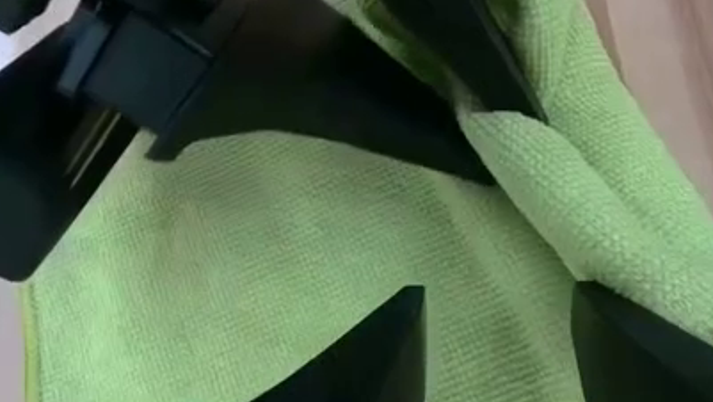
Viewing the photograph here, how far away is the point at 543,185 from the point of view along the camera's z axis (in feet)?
0.381

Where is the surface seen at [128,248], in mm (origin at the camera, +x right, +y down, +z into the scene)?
(-71, 15, 195)

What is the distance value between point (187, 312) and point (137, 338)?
18 millimetres

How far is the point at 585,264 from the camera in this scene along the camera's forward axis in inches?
4.27

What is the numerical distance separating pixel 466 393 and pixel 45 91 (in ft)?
0.379

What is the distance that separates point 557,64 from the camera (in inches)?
5.03

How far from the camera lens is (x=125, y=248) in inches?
7.70

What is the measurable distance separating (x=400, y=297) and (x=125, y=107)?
67 mm

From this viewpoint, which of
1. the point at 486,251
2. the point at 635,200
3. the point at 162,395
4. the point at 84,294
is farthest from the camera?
the point at 84,294

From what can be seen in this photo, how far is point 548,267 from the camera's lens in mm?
137

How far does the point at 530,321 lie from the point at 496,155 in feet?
0.138

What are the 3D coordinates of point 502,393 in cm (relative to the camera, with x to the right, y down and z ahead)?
(3.4, 4.6, 13.2)

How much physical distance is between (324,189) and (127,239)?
0.069 metres

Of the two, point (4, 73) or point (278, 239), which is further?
point (278, 239)

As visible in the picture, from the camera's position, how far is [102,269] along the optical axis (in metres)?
0.196

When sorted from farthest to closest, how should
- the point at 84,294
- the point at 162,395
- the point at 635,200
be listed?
the point at 84,294
the point at 162,395
the point at 635,200

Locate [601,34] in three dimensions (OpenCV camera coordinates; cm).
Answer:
(6.9, -4.7, 15.5)

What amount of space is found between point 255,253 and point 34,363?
8.1 cm

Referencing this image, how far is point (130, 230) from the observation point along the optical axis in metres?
0.196

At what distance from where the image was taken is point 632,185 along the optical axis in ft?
0.386

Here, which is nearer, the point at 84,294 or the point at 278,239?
the point at 278,239

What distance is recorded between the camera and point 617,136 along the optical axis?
12.4 centimetres

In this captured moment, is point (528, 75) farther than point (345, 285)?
No
